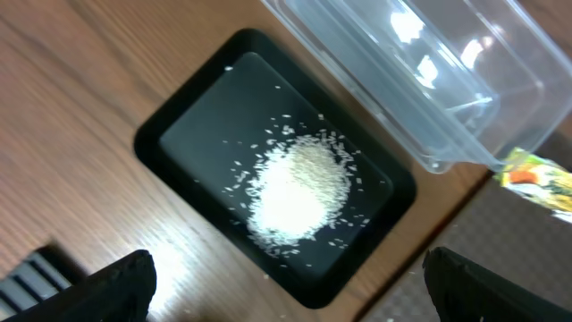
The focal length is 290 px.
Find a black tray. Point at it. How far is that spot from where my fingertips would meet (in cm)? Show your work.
Where the fingertips would meet: at (285, 264), depth ≈ 9.5 cm
Black tray: at (251, 86), depth ≈ 34.8 cm
Forward = object depth − fingertip depth = 34.8 − 9.5 = 25.3 cm
Right of the fingertips ≈ -4.3 cm
Down from the fingertips ≈ -12.4 cm
Straight-line distance = √(forward² + right² + down²) = √(25.3² + (-4.3)² + (-12.4)²) = 28.5 cm
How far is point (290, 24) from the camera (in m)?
0.36
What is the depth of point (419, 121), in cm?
31.5
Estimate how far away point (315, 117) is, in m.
0.36
